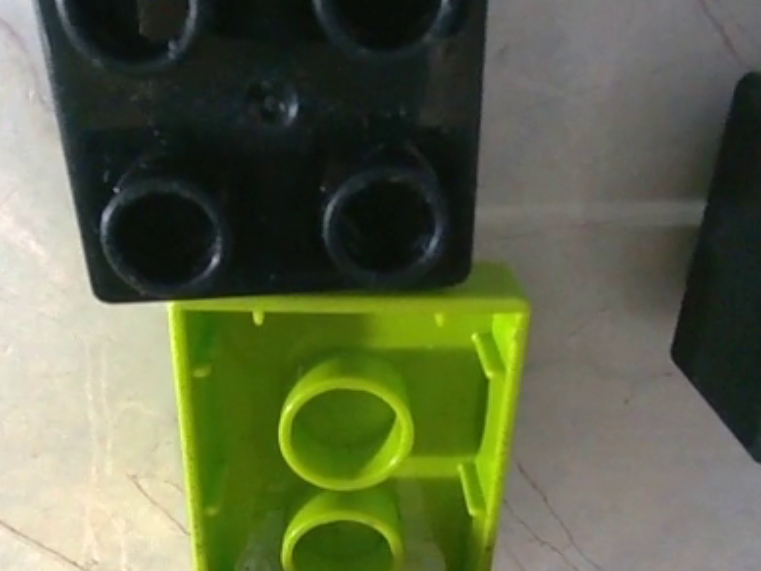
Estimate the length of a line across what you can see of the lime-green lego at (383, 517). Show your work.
Real span ≈ 3.1 cm
Opposite edges: (195, 537), (498, 506)
Span in pixels = √((498 - 195)² + (537 - 506)²) = 305 px
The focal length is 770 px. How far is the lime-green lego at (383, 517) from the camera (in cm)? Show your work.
Depth = focal length × real span / span in pixels = 770 × 3.1 / 305 = 7.8 cm
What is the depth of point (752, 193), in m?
0.070
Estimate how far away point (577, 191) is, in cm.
8.1
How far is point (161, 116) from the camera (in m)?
0.054
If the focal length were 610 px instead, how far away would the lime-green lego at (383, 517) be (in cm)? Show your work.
Depth = focal length × real span / span in pixels = 610 × 3.1 / 305 = 6.2 cm
